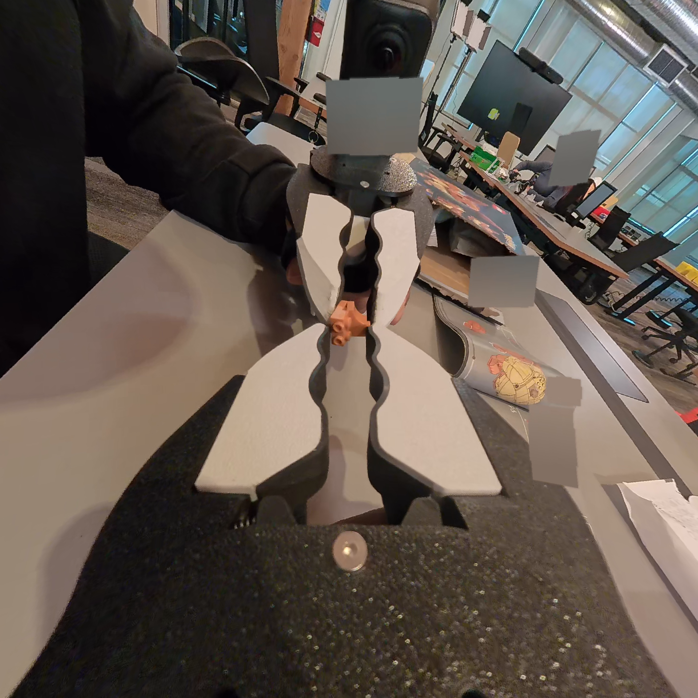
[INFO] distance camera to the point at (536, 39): 192.5 inches.
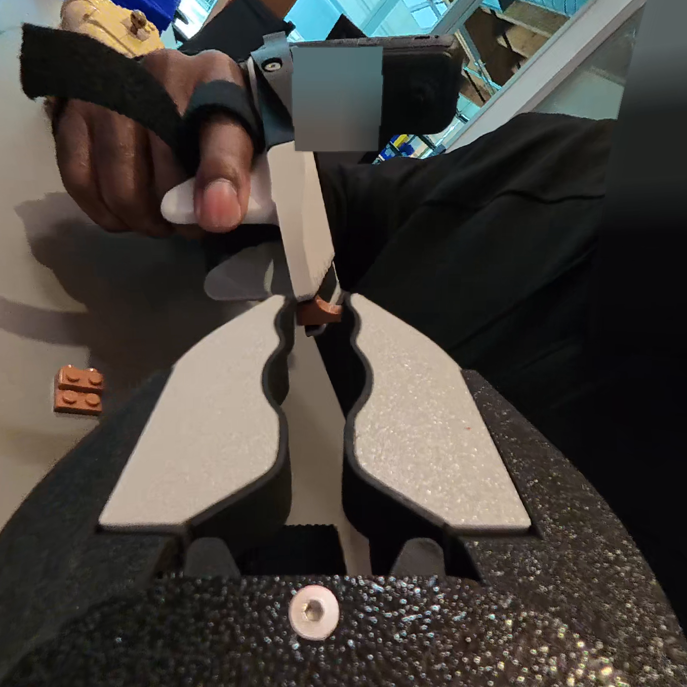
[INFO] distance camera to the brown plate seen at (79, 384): 6.1 inches.
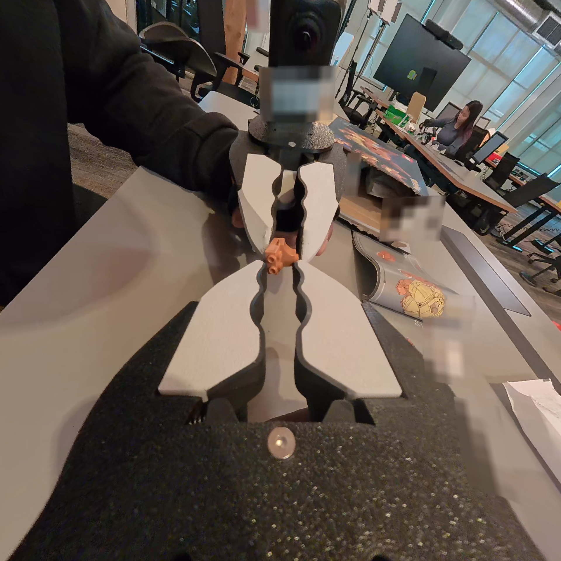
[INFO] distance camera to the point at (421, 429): 2.2 inches.
